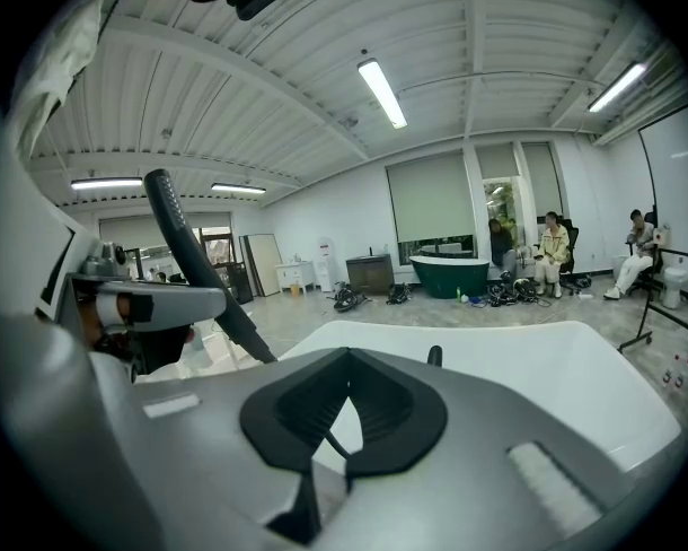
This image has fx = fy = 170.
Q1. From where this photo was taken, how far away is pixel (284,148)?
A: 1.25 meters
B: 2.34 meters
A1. B

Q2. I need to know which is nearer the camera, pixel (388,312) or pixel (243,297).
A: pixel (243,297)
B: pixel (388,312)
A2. B

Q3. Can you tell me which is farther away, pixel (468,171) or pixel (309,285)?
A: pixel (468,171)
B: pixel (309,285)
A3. B

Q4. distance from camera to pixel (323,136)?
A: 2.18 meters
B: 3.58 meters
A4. A

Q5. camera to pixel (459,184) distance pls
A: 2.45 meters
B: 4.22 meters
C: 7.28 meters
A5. A

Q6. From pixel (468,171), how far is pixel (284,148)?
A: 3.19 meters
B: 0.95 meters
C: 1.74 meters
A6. A

